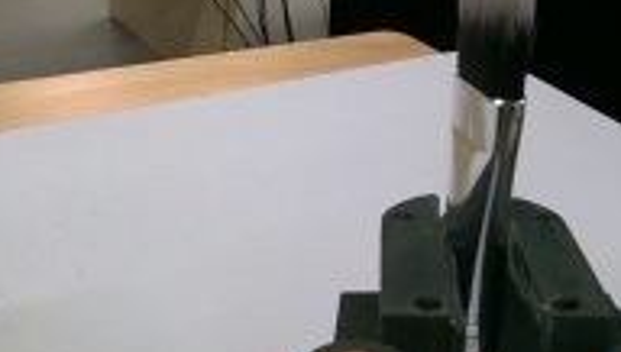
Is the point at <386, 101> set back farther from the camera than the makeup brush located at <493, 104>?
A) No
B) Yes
B)
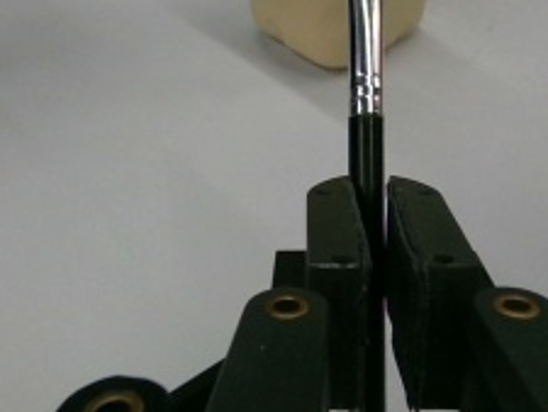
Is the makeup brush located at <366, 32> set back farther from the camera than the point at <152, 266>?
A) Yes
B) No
B)
